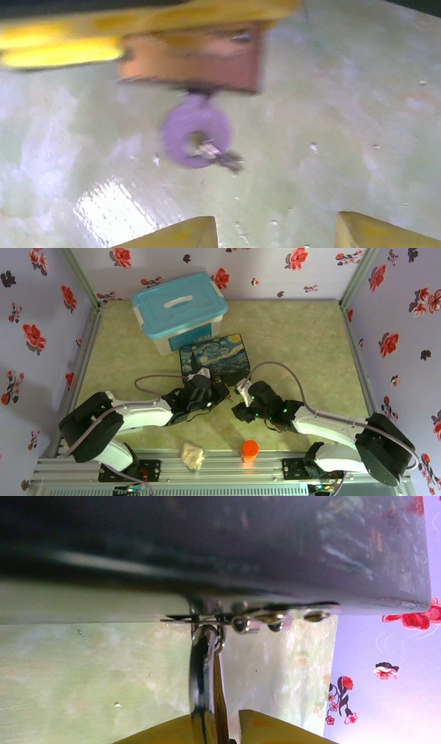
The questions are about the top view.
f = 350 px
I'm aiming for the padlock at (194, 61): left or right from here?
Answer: Left
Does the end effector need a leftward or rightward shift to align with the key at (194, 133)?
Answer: Left
